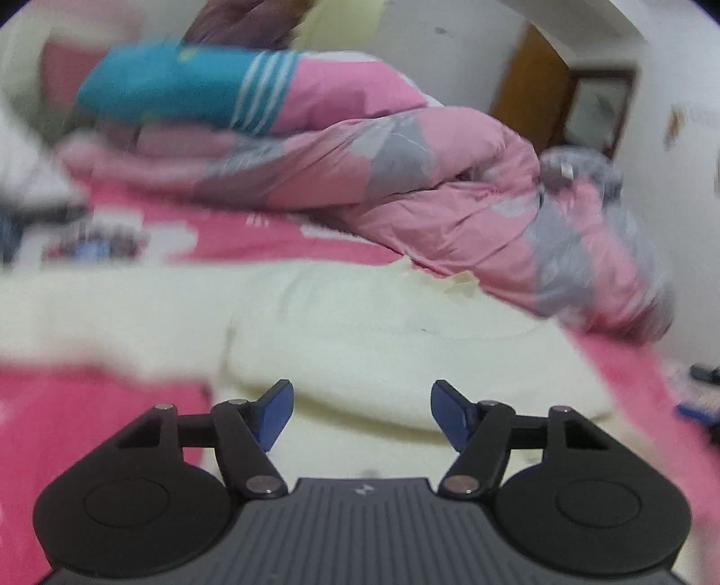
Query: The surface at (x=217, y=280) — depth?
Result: around 0.303 metres
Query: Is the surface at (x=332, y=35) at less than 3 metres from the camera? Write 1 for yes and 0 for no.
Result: 1
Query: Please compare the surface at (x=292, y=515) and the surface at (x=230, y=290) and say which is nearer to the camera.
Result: the surface at (x=292, y=515)
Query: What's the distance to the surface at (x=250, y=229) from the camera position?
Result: around 0.453 metres
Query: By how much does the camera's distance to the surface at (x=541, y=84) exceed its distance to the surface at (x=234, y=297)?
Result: around 1.539 metres
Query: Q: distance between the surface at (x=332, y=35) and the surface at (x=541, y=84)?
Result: around 1.548 metres
